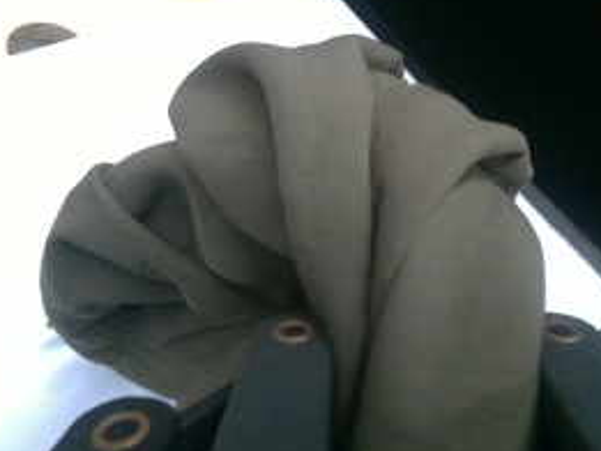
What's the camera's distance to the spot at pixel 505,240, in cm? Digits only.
7.4

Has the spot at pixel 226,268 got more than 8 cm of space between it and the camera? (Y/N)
Y

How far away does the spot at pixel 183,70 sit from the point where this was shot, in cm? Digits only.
37.2

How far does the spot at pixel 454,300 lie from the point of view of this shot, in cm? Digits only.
7.0

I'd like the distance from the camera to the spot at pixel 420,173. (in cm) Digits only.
7.9

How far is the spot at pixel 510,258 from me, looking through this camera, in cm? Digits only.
7.2

